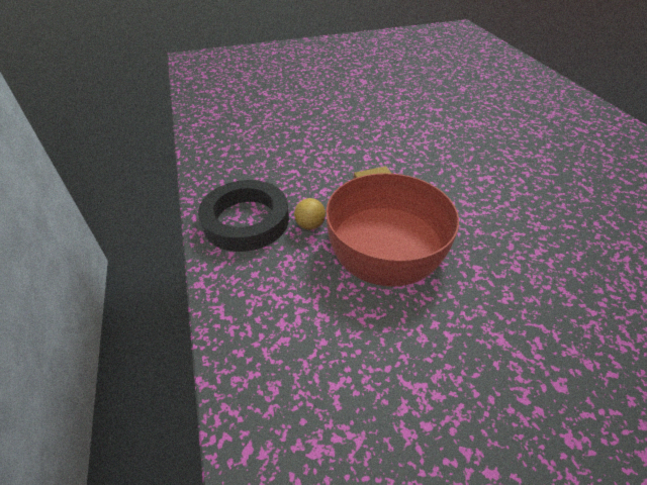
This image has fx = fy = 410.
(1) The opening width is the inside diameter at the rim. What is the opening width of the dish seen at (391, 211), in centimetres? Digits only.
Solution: 14.6
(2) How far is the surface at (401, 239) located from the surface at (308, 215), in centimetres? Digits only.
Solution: 11.8
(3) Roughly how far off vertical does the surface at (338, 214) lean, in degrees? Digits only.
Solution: 13
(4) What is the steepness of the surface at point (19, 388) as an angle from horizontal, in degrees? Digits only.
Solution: 90
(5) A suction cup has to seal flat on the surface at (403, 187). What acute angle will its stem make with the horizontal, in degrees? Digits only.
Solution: 5
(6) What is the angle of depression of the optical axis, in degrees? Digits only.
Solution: 45
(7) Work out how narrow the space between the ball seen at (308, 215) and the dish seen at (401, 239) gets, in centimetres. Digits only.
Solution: 1.0
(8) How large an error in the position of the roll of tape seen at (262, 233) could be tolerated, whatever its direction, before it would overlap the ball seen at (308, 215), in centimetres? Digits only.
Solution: 0.9
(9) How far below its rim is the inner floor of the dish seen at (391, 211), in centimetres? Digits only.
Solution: 5.0
